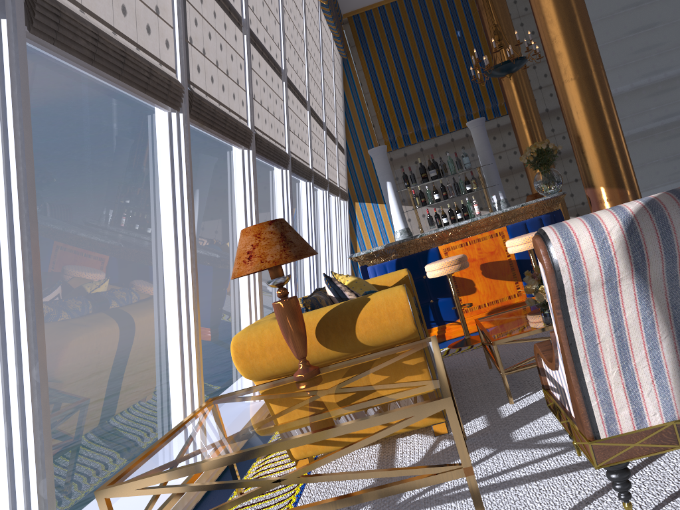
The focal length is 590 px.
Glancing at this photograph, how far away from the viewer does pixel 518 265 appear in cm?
576

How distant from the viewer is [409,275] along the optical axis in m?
4.54

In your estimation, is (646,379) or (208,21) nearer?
(646,379)

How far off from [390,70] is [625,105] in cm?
471

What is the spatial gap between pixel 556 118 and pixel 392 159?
3.41 meters

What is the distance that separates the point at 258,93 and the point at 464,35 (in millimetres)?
7914

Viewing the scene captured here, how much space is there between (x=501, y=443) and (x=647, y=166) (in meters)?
10.6

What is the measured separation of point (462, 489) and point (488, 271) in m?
3.49

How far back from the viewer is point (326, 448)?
3.22 metres

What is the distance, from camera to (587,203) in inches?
472

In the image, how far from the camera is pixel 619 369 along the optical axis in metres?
1.75

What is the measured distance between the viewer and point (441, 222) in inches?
278

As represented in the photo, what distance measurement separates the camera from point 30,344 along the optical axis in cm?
200

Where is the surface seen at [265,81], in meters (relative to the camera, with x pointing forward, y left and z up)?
(5.59, 0.83, 1.71)

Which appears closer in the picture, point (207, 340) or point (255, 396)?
point (255, 396)

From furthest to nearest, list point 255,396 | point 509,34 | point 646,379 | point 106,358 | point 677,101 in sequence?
1. point 106,358
2. point 677,101
3. point 509,34
4. point 646,379
5. point 255,396

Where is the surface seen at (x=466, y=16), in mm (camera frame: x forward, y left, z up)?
(11902, -2298, 4951)

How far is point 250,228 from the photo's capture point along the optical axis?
2.80 m

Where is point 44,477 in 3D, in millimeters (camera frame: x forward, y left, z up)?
(2035, 1063, -746)

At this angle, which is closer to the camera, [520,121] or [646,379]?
[646,379]

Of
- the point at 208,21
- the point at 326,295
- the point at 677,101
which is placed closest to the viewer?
the point at 326,295

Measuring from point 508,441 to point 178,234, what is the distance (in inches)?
84.3

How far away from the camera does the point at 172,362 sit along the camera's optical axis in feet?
6.78
